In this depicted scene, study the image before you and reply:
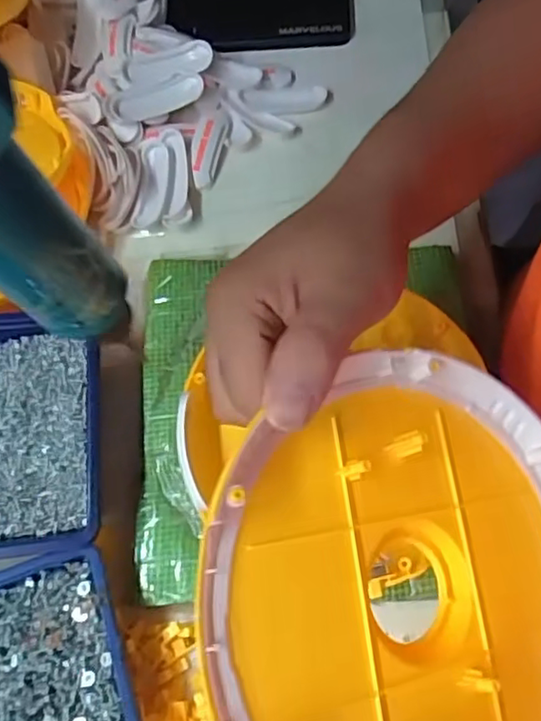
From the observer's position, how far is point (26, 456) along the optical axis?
15.05 inches

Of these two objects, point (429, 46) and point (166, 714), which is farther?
point (429, 46)

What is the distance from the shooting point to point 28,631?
0.356 metres

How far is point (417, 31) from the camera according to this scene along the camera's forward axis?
0.510 m

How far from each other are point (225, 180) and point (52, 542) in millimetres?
283

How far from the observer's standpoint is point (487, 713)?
0.771 ft

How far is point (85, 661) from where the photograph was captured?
0.352m

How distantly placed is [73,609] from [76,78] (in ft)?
1.343

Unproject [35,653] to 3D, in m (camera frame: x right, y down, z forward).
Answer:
(-0.124, 0.156, 0.353)

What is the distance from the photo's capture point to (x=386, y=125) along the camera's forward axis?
298 mm

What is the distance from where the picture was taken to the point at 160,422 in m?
0.409

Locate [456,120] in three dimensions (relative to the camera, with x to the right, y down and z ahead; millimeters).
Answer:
(96, -123, 301)

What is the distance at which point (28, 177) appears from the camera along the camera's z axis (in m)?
0.180

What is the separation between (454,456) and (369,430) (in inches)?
1.79

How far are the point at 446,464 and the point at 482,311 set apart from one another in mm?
203

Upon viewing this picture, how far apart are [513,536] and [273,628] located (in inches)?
4.78

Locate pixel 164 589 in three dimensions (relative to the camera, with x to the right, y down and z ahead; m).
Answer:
(-0.059, 0.132, 0.375)

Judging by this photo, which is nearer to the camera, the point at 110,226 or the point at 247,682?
the point at 247,682

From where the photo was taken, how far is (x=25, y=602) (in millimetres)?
359

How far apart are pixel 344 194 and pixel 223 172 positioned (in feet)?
0.792

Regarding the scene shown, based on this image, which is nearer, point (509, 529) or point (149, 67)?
point (509, 529)

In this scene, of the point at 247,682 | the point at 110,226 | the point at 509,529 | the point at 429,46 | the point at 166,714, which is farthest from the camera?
the point at 429,46

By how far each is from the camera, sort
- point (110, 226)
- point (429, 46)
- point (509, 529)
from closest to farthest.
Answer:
point (509, 529) → point (110, 226) → point (429, 46)
